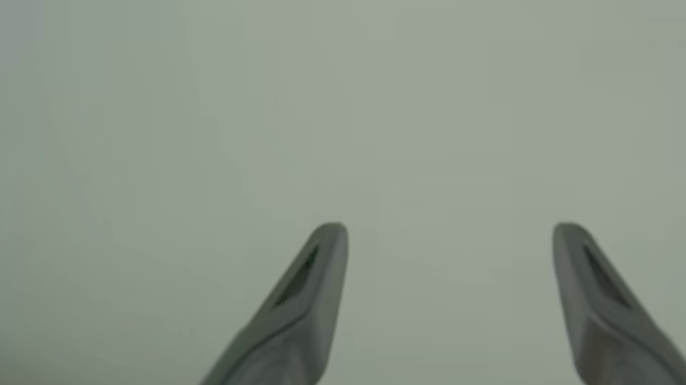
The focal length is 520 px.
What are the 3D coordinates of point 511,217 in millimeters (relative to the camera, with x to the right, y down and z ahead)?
(178, 26, 522)

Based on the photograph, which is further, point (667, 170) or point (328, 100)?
point (328, 100)

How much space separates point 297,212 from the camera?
59.4 cm

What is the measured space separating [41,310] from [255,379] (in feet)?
2.416

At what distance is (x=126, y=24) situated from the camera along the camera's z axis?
649 mm

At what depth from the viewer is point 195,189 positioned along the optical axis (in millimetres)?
632

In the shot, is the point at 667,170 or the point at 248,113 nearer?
the point at 667,170

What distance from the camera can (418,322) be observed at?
0.557 metres

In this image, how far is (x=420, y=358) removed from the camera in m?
0.558

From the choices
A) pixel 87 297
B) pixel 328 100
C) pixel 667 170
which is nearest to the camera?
pixel 667 170

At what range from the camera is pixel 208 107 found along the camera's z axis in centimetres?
62.2

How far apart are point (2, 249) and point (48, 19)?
11.57 inches

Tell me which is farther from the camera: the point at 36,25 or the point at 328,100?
the point at 36,25

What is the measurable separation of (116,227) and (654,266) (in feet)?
2.026

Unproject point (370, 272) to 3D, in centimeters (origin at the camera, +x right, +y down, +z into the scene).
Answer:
(3.1, 8.9, 57.1)

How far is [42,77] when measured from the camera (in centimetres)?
68.8

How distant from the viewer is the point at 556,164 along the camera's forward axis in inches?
19.90

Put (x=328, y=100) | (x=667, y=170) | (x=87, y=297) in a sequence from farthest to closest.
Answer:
(x=87, y=297) → (x=328, y=100) → (x=667, y=170)

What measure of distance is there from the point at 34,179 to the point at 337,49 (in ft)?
1.366

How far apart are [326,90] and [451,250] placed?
0.734ft

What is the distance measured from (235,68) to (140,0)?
5.56 inches

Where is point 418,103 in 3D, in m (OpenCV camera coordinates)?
(0.081, -0.097, 0.548)

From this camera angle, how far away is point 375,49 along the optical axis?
561mm
